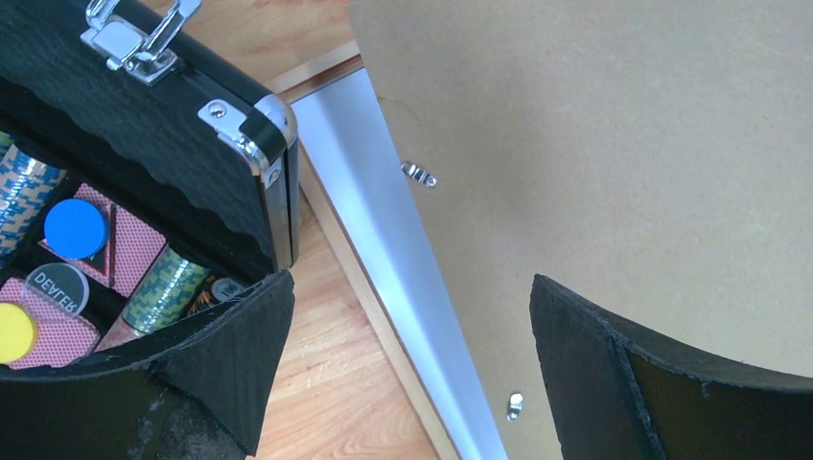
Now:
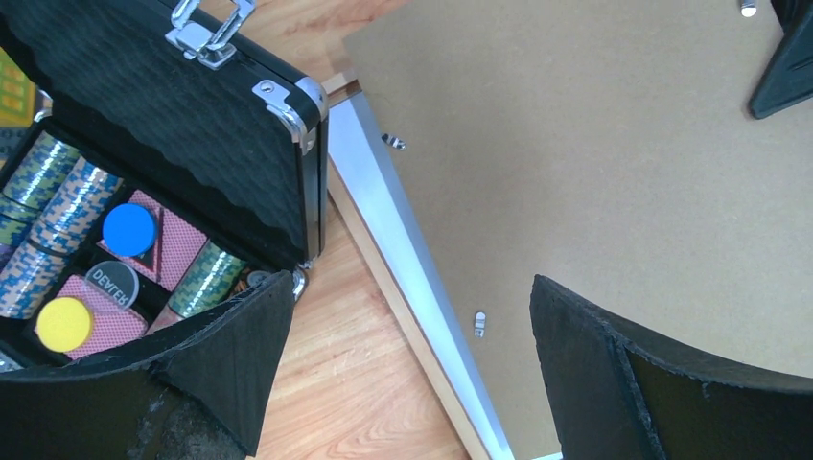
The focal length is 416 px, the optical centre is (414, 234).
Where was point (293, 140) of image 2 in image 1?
[253, 173]
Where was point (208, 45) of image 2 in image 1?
[138, 53]
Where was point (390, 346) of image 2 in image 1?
[368, 359]
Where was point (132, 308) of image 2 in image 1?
[82, 315]
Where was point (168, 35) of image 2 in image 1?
[83, 37]
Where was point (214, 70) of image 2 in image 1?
[147, 85]
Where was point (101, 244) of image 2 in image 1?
[43, 244]
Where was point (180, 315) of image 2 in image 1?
[136, 329]
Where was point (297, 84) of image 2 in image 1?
[257, 106]
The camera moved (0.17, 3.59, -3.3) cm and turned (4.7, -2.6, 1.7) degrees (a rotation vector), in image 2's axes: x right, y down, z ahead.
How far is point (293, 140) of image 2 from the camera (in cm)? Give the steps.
In image 1: (253, 173)
Lens distortion: small
Without the rotation = (253, 173) rotated by (-4.7, 2.6, -1.7) degrees = (274, 213)
Disparity in y = 213 − 140 = 73 px
Pixels from centre = 213 − 234 = -21 px
Depth = (focal length × move down − pixels from centre × move ahead) / disparity = (416 × 3.59 − (-21) × (-3.3)) / 73 = (1493.44 − 69.3) / 73 = 1424.14 / 73 = 19.5 cm
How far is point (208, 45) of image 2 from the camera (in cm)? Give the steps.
In image 1: (138, 53)
Lens distortion: small
Without the rotation = (138, 53) rotated by (-4.7, 2.6, -1.7) degrees = (168, 104)
Disparity in y = 104 − 45 = 59 px
Pixels from centre = 104 − 234 = -130 px
Depth = (focal length × move down − pixels from centre × move ahead) / disparity = (416 × 3.59 − (-130) × (-3.3)) / 59 = (1493.44 − 429) / 59 = 1064.44 / 59 = 18.0 cm
